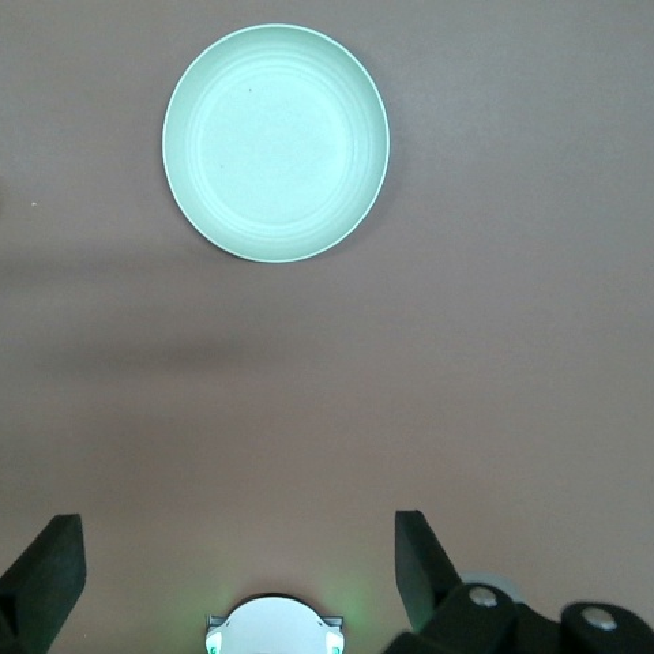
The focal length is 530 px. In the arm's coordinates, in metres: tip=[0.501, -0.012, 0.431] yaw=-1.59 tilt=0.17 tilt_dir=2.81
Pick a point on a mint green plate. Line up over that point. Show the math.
Mint green plate: pixel (275, 135)
Where the gripper would land: (280, 278)
Gap right in the image ≈ -0.003 m
Gap up in the image ≈ 0.145 m
Image right, in the arm's axes = (cos(yaw), sin(yaw)) = (cos(-1.59), sin(-1.59)) = (-0.019, -1.000)
Image up, in the arm's axes = (-sin(yaw), cos(yaw)) = (1.000, -0.019)
Move = gap right × image right + gap up × image up = -0.003 × (-0.019, -1.000) + 0.145 × (1.000, -0.019) = (0.145, 0.000) m
Goal = tip + move = (0.501, -0.012) + (0.145, 0.000) = (0.646, -0.012) m
Distance to move = √(0.145² + 0.000²) = 0.145 m
Already lined up (within 0.02 m)? 0.145 ≥ 0.02, so no
